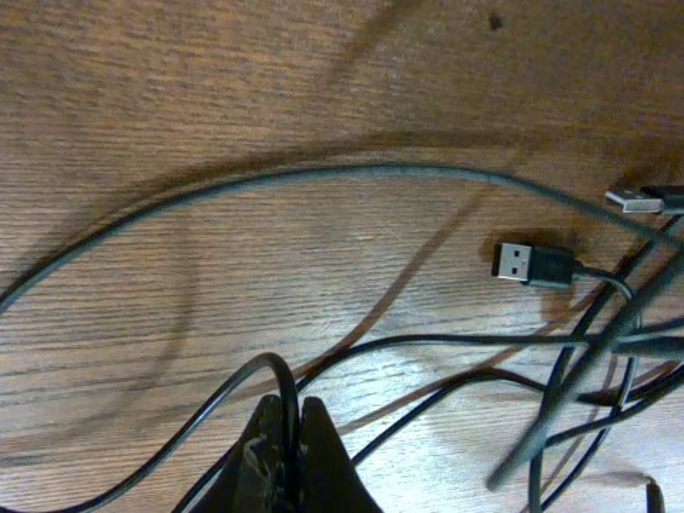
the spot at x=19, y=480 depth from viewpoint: 5.5 in
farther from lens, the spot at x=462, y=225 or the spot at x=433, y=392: the spot at x=433, y=392
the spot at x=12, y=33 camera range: 3.8 in
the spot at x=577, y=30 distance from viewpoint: 5.8 in
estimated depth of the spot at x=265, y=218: 5.3 in
